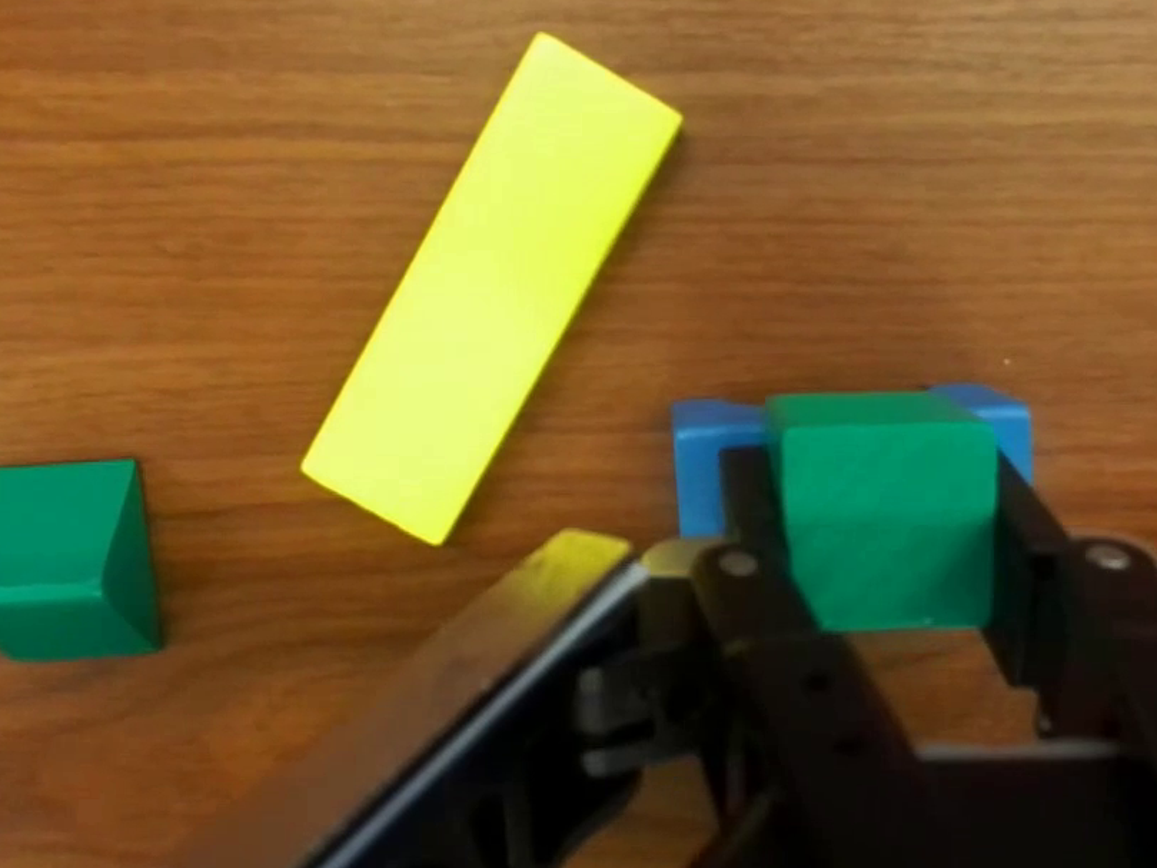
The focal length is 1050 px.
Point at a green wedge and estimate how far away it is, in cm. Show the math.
Location: (53, 558)
Edge pixels: (43, 465), (55, 659)
Span in pixels = √((55 − 43)² + (659 − 465)²) = 194 px
Physical span ≈ 3.8 cm
Depth = focal length × physical span ÷ span in pixels = 1050 × 3.8 ÷ 194 = 20.6 cm
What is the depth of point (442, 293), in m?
0.188
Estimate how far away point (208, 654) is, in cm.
21.3
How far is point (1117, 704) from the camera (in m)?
0.099
